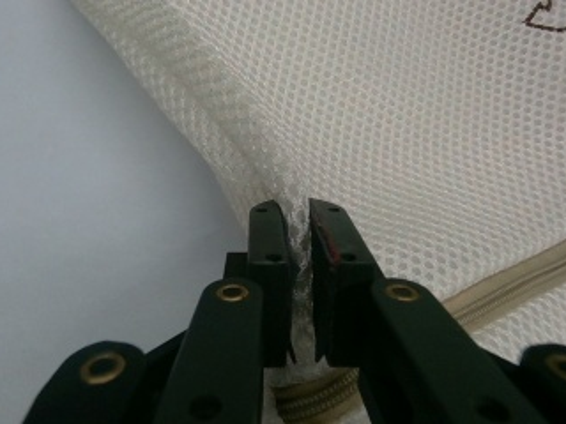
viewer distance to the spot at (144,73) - 14 centimeters
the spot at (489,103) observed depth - 18 centimeters
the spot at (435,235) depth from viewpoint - 14 centimeters
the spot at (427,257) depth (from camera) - 14 centimeters
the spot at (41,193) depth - 14 centimeters
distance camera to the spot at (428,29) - 19 centimeters
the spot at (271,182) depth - 11 centimeters
